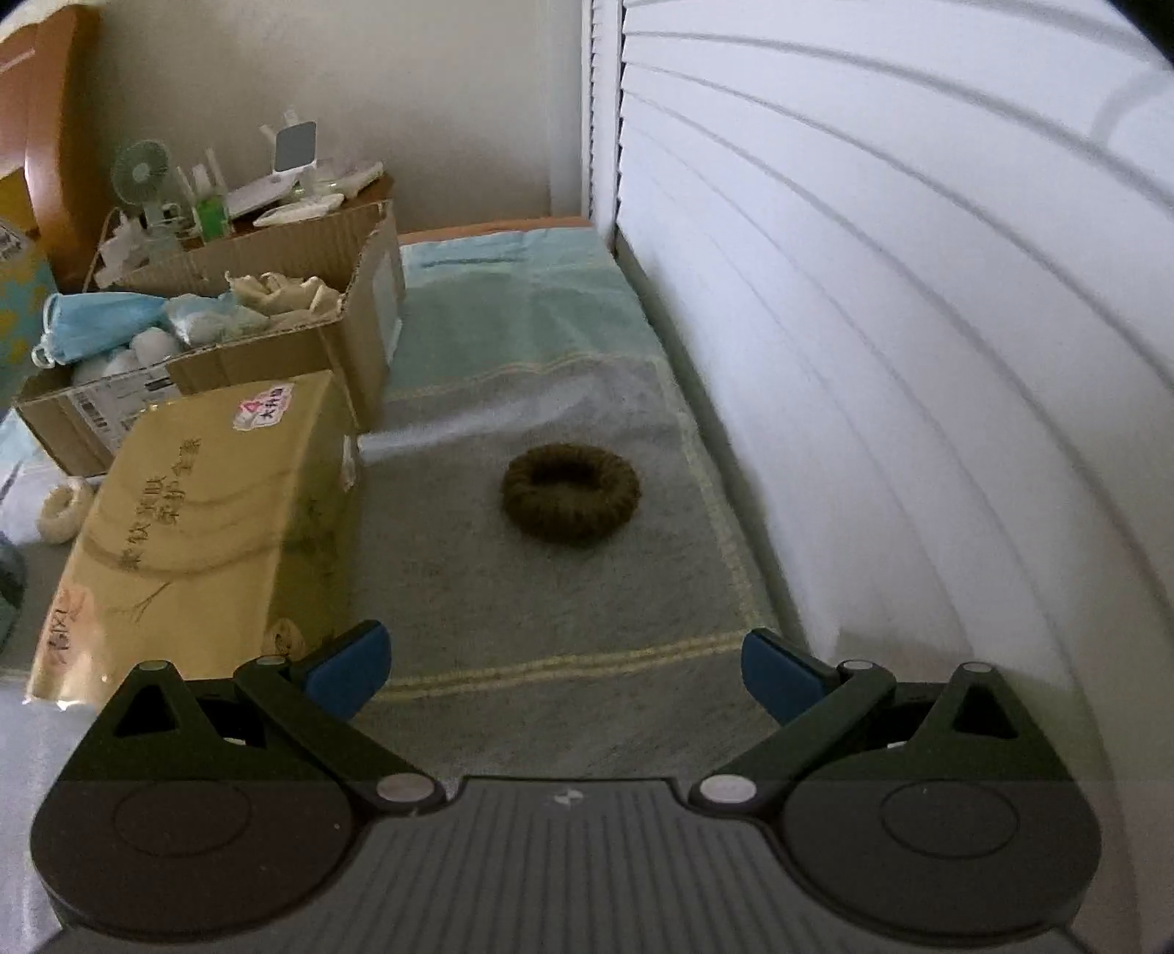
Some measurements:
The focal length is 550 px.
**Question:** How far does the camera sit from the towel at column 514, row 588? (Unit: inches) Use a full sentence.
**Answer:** The camera is separated from the towel at column 514, row 588 by 7.3 in.

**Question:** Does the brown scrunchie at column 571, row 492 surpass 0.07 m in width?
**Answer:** no

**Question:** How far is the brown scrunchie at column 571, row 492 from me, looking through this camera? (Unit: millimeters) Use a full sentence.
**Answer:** The depth of the brown scrunchie at column 571, row 492 is 197 mm.

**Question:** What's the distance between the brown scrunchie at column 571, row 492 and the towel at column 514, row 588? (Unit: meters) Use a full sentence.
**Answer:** Taking depth into account, the brown scrunchie at column 571, row 492 and the towel at column 514, row 588 are 0.040 m apart.

